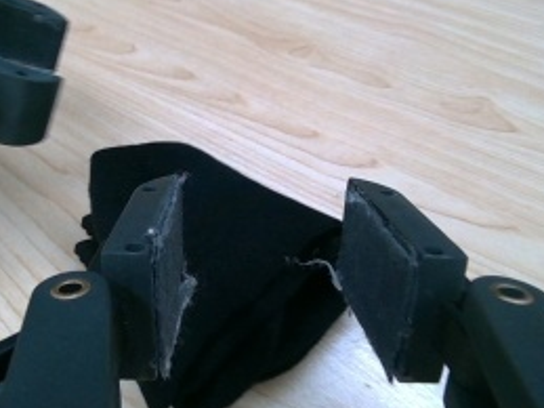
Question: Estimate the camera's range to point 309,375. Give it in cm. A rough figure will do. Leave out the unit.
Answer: 16

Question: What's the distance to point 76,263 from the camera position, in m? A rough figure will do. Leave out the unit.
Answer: 0.19

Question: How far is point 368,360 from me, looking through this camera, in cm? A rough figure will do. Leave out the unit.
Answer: 17

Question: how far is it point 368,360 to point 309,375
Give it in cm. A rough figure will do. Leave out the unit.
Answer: 2

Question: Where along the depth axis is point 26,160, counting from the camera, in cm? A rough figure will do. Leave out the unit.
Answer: 22

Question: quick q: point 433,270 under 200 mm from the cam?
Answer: yep

